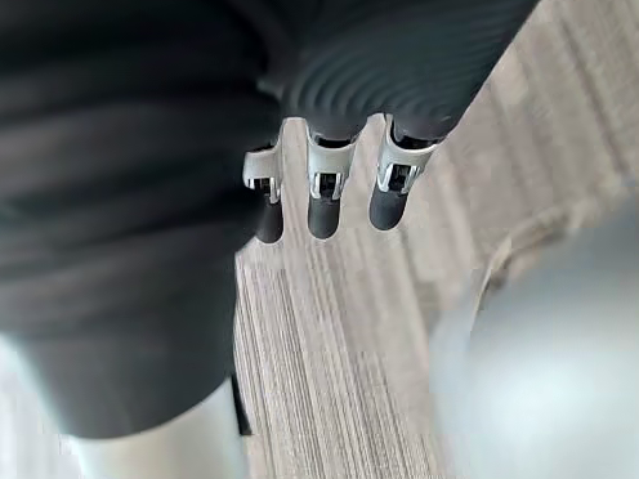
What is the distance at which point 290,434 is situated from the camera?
66.7cm

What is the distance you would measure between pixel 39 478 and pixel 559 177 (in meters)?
1.425

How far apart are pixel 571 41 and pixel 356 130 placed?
0.532 metres

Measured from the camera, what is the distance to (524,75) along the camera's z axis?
544 millimetres

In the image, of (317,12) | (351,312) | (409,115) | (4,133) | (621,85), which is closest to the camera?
(4,133)

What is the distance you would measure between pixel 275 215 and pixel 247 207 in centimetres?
10.9

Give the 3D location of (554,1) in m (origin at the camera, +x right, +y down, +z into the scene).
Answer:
(0.302, -0.305, 0.537)

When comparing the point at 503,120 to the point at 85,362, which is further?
the point at 503,120

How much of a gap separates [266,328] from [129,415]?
678 mm

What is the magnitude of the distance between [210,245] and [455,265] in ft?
1.802

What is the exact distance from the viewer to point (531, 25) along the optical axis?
0.547m

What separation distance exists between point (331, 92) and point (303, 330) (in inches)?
24.56

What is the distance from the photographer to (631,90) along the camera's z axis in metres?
0.490

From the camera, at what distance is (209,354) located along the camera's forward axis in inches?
2.40

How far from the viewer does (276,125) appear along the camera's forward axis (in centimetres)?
6.6

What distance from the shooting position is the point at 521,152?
21.16 inches

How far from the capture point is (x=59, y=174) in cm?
4.4

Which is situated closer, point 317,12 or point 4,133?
point 4,133

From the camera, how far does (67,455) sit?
958mm

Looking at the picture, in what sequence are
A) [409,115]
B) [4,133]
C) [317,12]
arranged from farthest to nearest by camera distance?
1. [409,115]
2. [317,12]
3. [4,133]

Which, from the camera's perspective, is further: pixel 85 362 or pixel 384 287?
pixel 384 287

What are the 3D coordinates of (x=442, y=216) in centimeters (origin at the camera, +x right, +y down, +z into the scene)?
(17.8, -3.1, 57.9)

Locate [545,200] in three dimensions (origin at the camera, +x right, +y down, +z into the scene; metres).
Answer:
(0.287, -0.049, 0.519)
